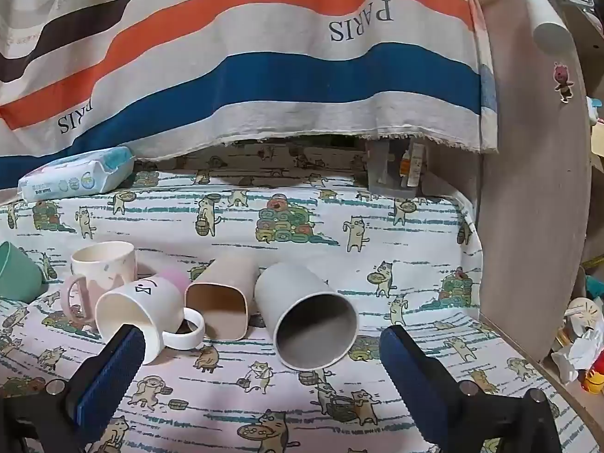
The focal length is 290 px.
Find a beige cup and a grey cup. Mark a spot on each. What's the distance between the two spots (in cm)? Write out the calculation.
Beige cup: at (240, 271), depth: about 32.7 cm
Grey cup: at (312, 323), depth: about 30.2 cm
Gap in the image plane: about 9.8 cm
Depth gap = 32.7 - 30.2 = 2.5 cm
Distance = sqrt(gap in the image plane^2 + depth gap^2) = sqrt(9.8^2 + 2.5^2) = 10.1 cm
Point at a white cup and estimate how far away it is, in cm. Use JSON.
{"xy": [151, 304], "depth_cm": 23.7}
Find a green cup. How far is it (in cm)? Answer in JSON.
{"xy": [22, 284], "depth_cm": 34.0}
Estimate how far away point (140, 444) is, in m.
0.156
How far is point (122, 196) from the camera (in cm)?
36.6
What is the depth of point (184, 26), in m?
0.310
